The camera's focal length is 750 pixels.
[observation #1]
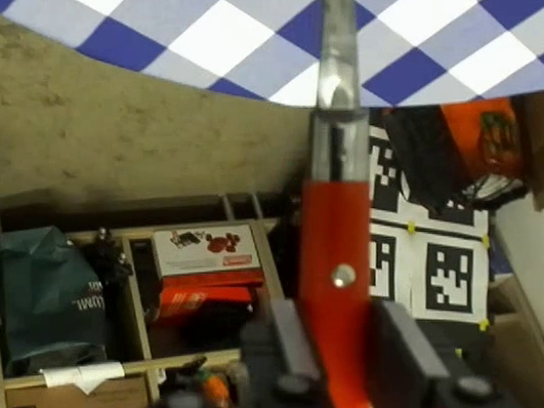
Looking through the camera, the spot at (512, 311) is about 2.2 meters away.
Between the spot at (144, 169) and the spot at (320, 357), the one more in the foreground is the spot at (320, 357).
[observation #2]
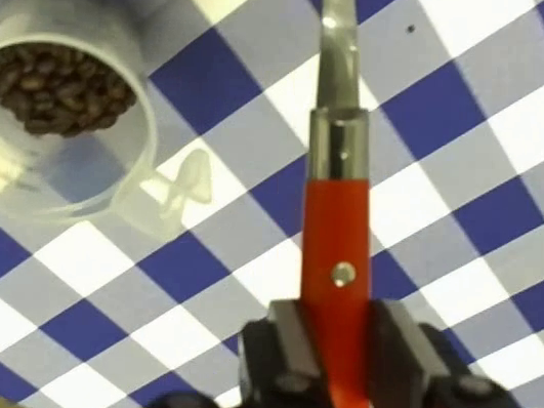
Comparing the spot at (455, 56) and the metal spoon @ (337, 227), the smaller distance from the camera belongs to the metal spoon @ (337, 227).
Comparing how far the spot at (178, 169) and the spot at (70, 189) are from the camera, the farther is the spot at (178, 169).
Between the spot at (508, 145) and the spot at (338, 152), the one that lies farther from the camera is the spot at (508, 145).
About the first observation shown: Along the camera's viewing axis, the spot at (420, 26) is 0.5 meters out.
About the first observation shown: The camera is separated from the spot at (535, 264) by 2.2 meters.
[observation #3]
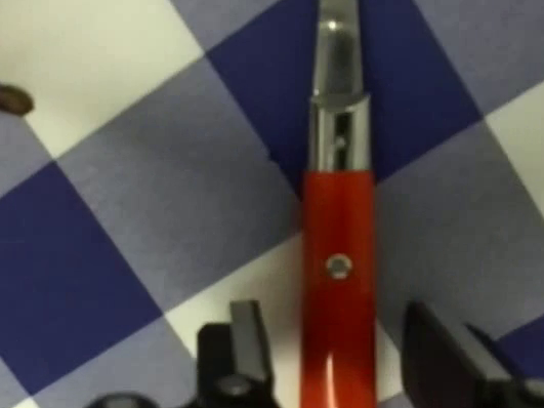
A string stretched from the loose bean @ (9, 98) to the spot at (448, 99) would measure 0.1 meters.
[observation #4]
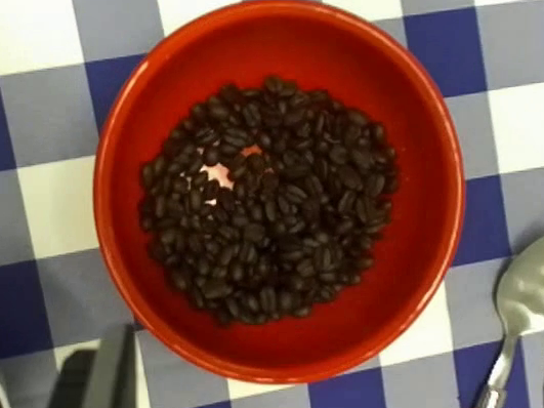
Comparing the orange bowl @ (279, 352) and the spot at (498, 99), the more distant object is the spot at (498, 99).
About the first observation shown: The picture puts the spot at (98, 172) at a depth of 1.7 meters.
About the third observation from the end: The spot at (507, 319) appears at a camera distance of 0.5 meters.
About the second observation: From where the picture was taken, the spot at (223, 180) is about 0.4 meters away.
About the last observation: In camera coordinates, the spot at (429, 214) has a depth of 0.4 meters.
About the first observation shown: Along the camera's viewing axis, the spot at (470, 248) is 1.9 meters out.
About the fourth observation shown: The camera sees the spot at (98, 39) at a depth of 0.4 meters.
